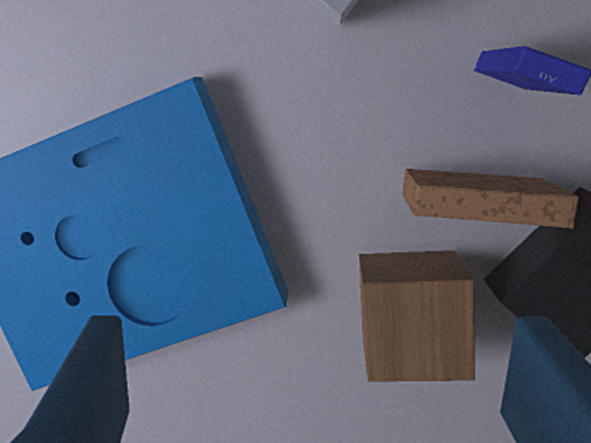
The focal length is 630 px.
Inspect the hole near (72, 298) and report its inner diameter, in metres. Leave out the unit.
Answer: 0.007
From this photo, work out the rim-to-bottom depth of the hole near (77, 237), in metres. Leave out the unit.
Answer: 0.003
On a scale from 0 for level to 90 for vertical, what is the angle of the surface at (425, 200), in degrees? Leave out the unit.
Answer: 1
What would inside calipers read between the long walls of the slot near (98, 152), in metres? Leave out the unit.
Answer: 0.006
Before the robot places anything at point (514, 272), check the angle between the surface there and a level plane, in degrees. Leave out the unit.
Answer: 90
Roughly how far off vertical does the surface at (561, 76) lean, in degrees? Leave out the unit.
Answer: 89
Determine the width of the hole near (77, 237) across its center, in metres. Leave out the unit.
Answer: 0.020
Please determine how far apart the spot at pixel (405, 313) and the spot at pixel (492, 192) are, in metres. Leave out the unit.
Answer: 0.054
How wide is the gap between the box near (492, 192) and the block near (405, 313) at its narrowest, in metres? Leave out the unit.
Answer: 0.022
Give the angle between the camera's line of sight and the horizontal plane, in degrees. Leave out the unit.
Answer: 76
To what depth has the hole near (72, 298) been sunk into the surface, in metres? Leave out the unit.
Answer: 0.010
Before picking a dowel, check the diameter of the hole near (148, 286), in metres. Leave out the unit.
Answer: 0.036
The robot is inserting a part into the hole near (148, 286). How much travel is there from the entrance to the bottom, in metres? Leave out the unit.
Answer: 0.004
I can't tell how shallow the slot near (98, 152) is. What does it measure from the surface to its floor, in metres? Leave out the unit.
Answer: 0.004
